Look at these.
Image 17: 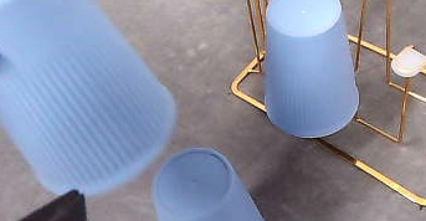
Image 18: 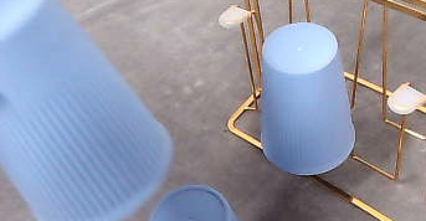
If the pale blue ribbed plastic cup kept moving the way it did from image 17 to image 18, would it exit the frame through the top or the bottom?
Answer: the bottom
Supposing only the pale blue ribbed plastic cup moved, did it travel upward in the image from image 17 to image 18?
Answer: no
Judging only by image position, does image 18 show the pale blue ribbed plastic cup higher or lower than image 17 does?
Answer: lower
